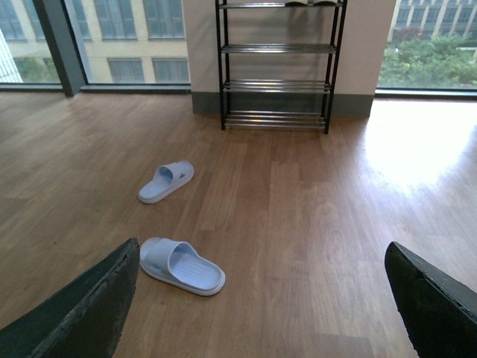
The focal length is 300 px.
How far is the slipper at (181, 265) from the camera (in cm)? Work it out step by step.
Physical size ≈ 9.9 cm
Opposite edges: (174, 285), (190, 245)
Size in the image = √((190 − 174)² + (285 − 245)²) = 43 px
Depth = focal length × physical size / size in the image = 300 × 9.9 / 43 = 69.1 cm
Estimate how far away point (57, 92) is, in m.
2.049
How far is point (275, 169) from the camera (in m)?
1.143
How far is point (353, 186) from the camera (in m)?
1.046
